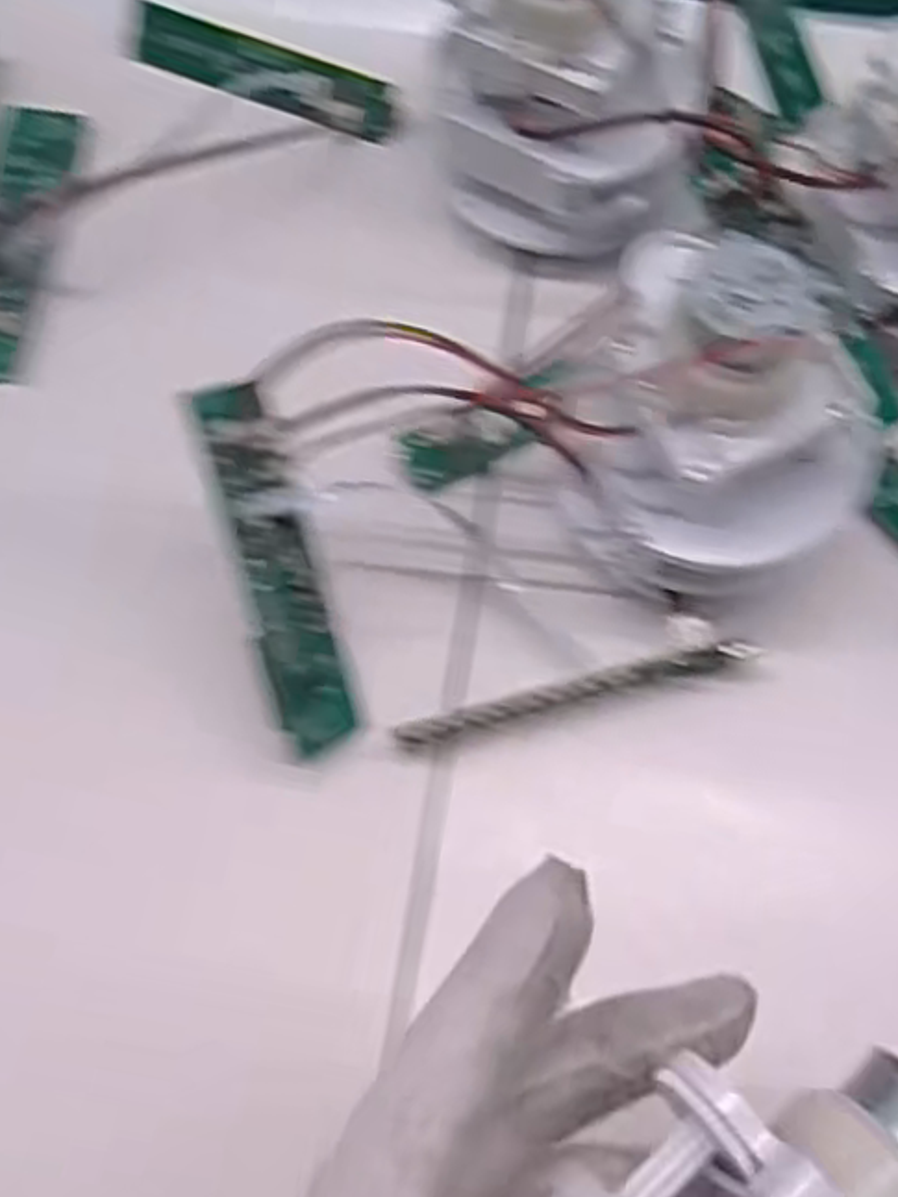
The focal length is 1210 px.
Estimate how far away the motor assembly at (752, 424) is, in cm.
26.6
